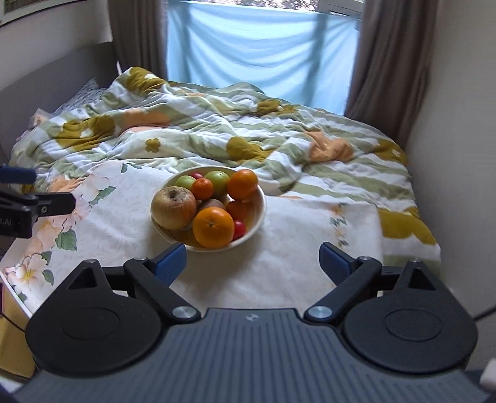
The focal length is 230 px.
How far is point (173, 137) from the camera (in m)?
0.84
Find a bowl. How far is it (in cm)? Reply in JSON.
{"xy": [255, 216], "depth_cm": 39.1}
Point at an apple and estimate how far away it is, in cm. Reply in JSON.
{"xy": [217, 178], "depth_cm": 39.9}
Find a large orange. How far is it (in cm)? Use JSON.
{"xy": [212, 224], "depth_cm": 29.8}
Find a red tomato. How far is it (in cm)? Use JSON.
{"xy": [240, 228], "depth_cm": 35.2}
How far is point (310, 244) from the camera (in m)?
0.37
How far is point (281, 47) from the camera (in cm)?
126.1
